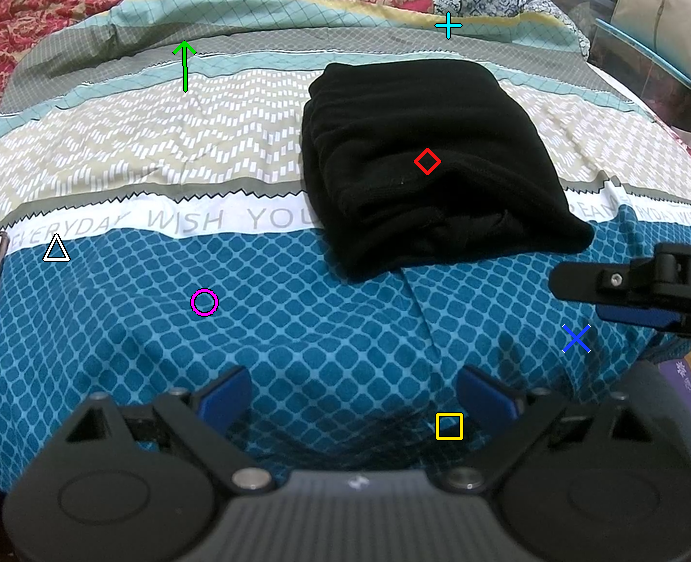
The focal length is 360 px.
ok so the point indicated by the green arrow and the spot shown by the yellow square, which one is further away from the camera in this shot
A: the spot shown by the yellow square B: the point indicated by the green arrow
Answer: B
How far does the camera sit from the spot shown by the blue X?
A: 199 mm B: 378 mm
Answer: A
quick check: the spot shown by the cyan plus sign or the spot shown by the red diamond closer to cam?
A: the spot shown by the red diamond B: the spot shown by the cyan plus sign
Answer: A
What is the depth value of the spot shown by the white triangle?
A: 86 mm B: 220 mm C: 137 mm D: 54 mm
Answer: B
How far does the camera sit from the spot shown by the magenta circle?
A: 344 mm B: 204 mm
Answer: B
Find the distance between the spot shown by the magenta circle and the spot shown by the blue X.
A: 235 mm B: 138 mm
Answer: A
